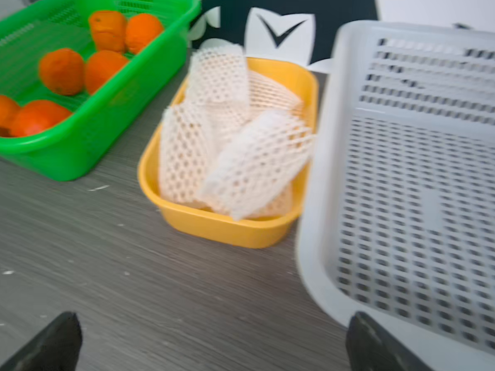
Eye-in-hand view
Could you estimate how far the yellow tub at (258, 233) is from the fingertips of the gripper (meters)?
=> 0.144
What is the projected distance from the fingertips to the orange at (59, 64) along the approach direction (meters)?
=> 0.365
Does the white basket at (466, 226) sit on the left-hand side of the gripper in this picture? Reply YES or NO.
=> NO
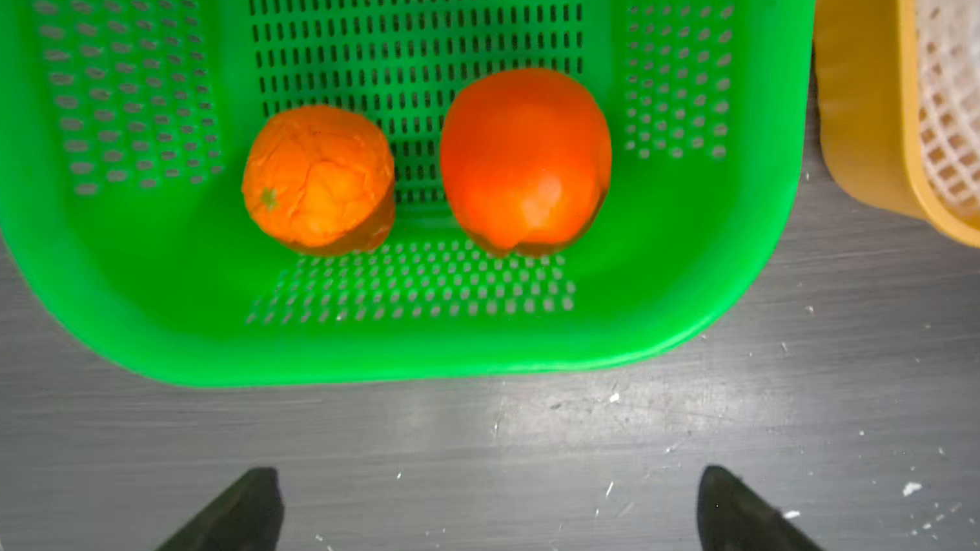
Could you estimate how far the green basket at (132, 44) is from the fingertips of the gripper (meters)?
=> 0.213
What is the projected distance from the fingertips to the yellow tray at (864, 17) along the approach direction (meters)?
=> 0.132
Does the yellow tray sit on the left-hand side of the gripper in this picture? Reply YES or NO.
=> NO
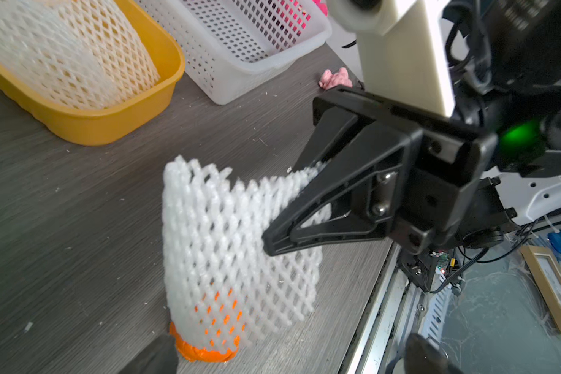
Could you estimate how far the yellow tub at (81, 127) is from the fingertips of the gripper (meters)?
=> 0.264
